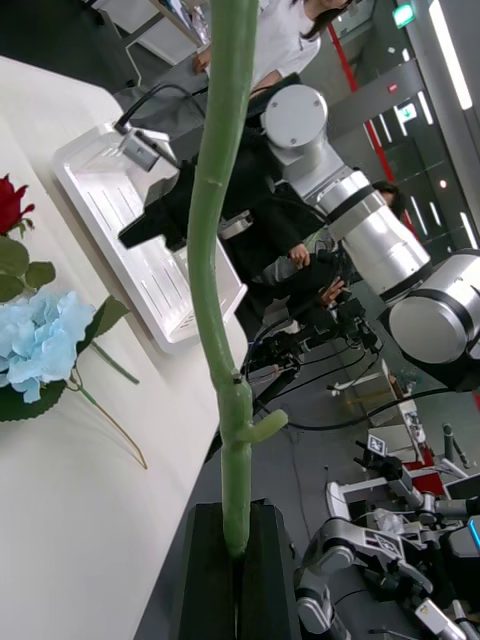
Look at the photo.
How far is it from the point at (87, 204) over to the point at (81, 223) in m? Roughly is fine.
0.05 m

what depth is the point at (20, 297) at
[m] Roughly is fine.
0.46 m

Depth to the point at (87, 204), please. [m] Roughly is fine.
0.60 m

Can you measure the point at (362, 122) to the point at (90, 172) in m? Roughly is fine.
4.91 m

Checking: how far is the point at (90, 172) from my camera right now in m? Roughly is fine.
0.68 m

